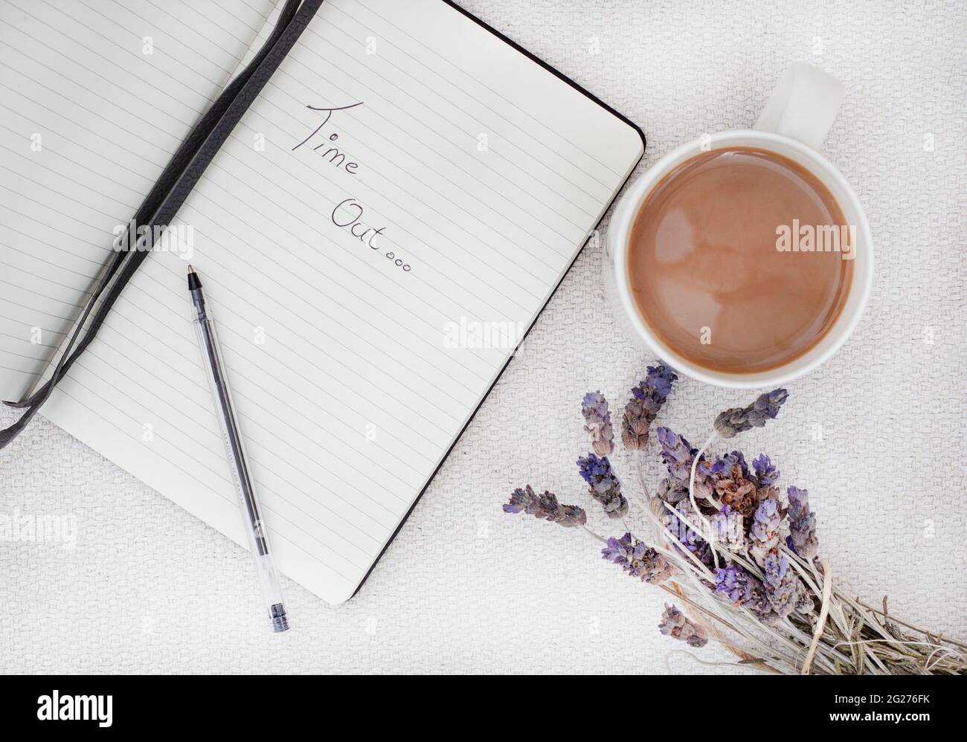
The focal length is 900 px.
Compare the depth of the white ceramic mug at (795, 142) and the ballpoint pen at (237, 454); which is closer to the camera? white ceramic mug
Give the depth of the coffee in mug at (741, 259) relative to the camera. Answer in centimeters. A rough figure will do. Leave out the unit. 32
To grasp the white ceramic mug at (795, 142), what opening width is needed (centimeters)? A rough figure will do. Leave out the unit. 8
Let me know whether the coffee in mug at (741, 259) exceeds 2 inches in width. Yes
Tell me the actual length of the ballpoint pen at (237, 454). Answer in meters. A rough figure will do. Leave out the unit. 0.15
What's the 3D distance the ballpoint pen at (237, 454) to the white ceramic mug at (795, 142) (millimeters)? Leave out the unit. 234
